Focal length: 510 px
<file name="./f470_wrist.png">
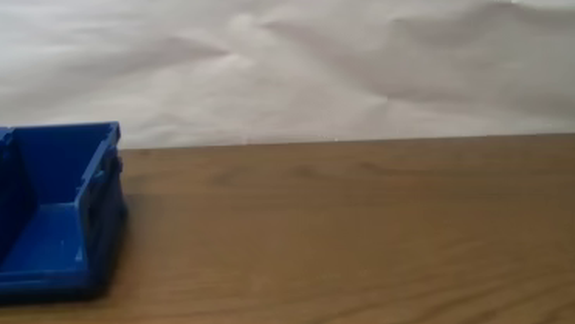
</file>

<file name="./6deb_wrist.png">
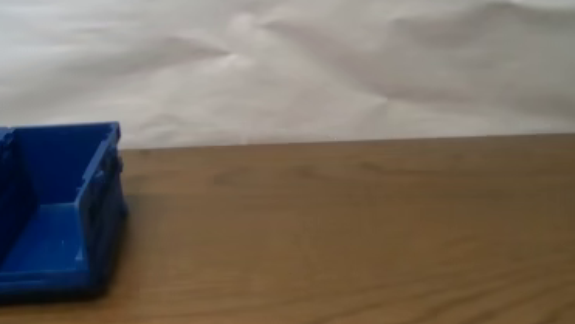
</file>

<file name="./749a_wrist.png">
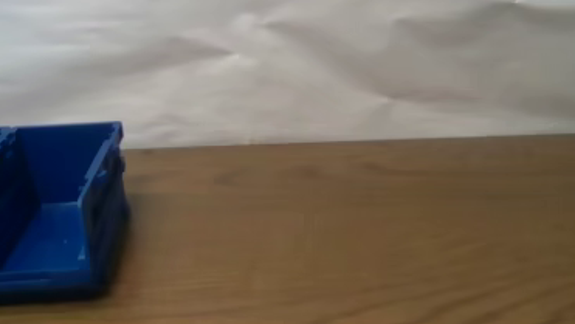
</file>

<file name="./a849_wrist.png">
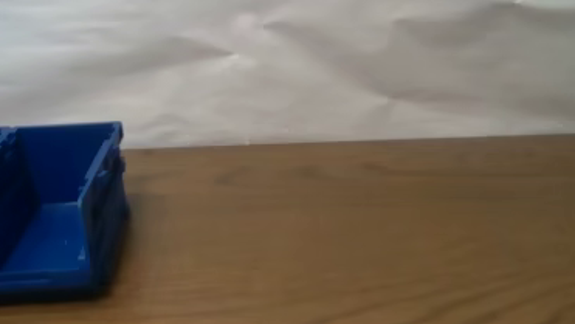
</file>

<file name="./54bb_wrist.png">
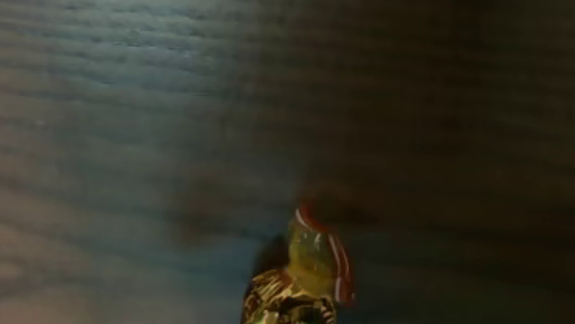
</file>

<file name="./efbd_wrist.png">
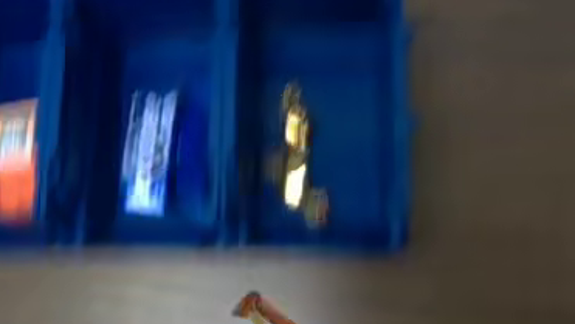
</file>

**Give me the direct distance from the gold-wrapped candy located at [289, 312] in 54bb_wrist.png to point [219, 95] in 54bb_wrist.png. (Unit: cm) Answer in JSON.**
{"answer_cm": 4.9}

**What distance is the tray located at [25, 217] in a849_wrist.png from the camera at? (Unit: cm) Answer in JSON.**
{"answer_cm": 44.9}

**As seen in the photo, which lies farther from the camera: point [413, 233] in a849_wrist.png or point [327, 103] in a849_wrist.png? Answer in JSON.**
{"answer": "point [327, 103] in a849_wrist.png"}

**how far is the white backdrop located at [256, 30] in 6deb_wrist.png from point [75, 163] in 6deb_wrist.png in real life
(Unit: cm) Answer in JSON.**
{"answer_cm": 22.9}

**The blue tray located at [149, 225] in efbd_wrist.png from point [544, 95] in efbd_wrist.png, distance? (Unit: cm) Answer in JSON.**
{"answer_cm": 27.9}

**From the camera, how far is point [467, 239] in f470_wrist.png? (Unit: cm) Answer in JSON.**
{"answer_cm": 44.0}

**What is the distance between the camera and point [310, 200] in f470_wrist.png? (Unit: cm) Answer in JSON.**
{"answer_cm": 50.2}

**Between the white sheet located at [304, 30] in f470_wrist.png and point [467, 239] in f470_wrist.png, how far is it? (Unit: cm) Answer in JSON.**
{"answer_cm": 27.5}

